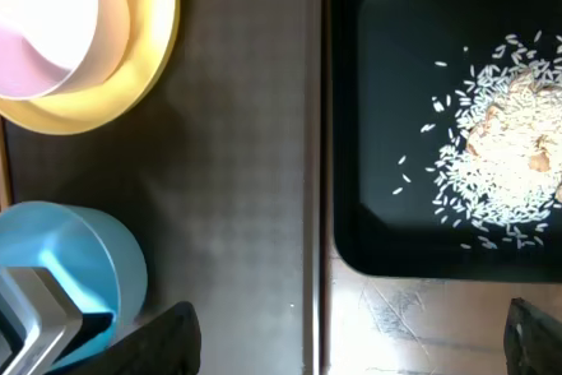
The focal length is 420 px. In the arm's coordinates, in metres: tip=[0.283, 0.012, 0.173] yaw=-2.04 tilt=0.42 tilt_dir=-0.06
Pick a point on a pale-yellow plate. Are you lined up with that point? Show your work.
Pale-yellow plate: at (65, 112)
Going straight down, the gripper lands at: (394, 226)
Offset right in the image ~ -0.243 m
Offset up in the image ~ 0.080 m
Image right, in the arm's axes = (cos(yaw), sin(yaw)) = (cos(-2.04), sin(-2.04)) = (-0.452, -0.892)
Image up, in the arm's axes = (-sin(yaw), cos(yaw)) = (0.892, -0.452)
Move = offset right * image right + offset up * image up = -0.243 * (-0.452, -0.892) + 0.080 * (0.892, -0.452) = (0.181, 0.181) m
Goal = tip + move = (0.283, 0.012) + (0.181, 0.181) = (0.464, 0.193) m
Distance to move = sqrt(0.181**2 + 0.181**2) = 0.256 m
Lined up (within 0.02 m)? 0.256 >= 0.02, so no
